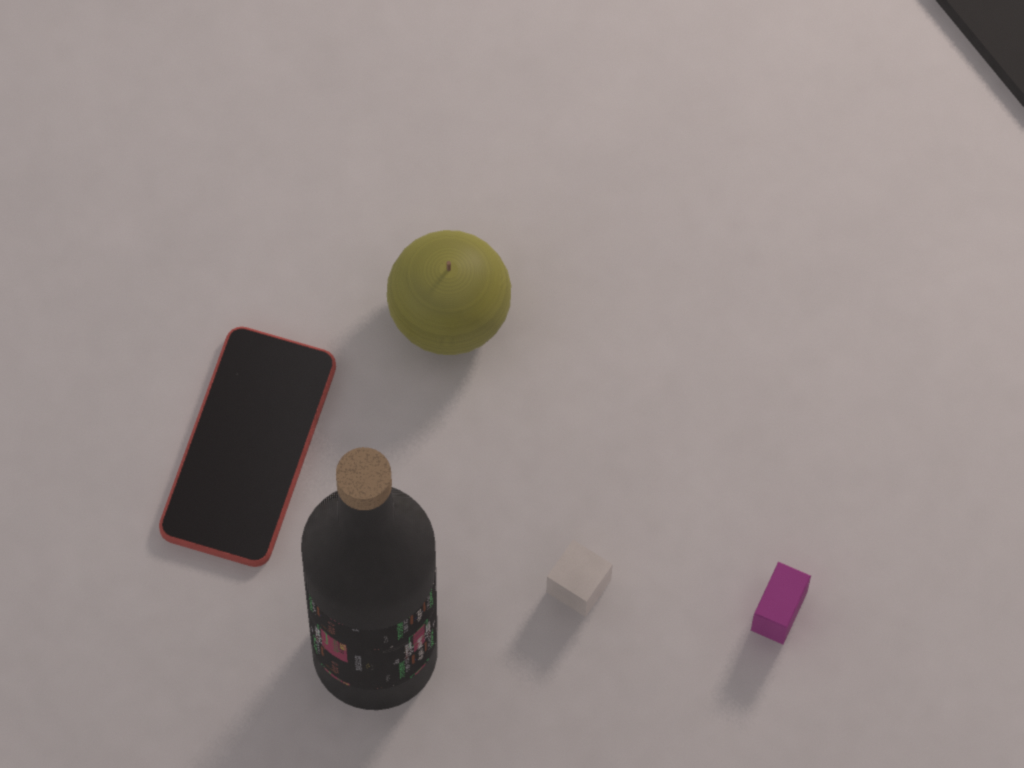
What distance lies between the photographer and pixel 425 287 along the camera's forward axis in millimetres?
2555

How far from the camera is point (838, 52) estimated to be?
8.838ft

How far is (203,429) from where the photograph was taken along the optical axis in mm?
2583

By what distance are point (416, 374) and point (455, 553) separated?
0.121 metres

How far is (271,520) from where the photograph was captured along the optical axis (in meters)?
2.561

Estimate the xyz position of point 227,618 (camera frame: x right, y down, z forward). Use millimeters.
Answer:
(-173, 142, 2546)

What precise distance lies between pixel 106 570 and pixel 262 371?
15.8 centimetres

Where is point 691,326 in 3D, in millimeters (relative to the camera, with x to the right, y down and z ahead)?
(112, -36, 2621)

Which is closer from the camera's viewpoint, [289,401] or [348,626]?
[348,626]

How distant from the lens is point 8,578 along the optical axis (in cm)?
255.4

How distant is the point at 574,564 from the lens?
2531mm

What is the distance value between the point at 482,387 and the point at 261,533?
0.550 ft

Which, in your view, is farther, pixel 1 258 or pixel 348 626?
pixel 1 258

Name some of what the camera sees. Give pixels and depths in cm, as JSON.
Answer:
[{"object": "phone", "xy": [247, 446], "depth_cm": 257.9}, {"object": "block", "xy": [780, 603], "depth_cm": 251.9}]

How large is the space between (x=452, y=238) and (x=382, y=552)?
0.310 m

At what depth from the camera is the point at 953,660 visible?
254.0cm

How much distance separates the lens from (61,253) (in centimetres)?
263.6
